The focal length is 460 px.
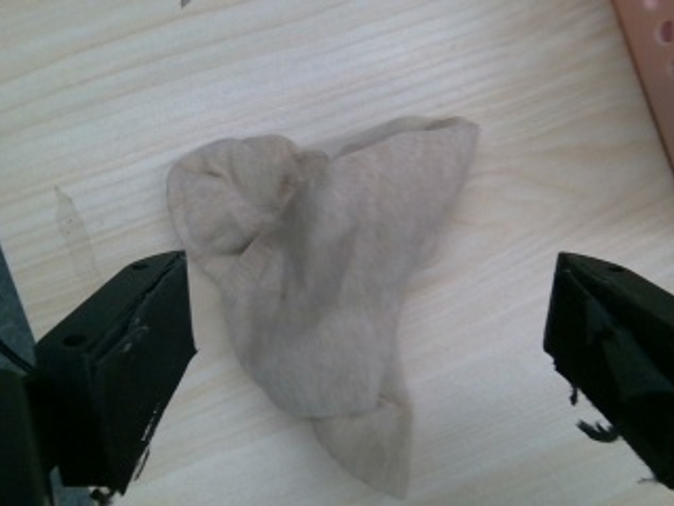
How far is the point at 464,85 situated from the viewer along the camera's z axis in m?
0.20

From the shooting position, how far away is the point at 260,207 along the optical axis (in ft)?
0.64

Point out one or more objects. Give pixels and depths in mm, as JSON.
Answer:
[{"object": "now-dropped beige sock", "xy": [327, 285], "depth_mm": 197}]

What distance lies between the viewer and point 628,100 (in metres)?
0.21

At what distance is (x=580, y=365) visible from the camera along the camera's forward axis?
88mm

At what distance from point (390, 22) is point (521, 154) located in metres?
0.08

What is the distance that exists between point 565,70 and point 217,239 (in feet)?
0.56

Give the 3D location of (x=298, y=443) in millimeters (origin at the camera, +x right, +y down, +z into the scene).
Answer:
(-17, 81, 194)

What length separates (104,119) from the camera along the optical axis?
19.3 cm

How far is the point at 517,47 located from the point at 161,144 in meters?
0.16

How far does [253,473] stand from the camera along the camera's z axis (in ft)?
0.63

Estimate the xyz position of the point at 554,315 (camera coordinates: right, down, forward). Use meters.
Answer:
(0.046, 0.013, 0.096)

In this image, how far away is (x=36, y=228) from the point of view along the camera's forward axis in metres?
0.19

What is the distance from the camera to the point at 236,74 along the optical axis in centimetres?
19.7

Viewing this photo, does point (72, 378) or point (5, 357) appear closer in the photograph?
point (72, 378)

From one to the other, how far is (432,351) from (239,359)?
3.28 inches

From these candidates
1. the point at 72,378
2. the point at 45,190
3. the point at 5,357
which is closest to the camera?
the point at 72,378

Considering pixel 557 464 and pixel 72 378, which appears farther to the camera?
pixel 557 464
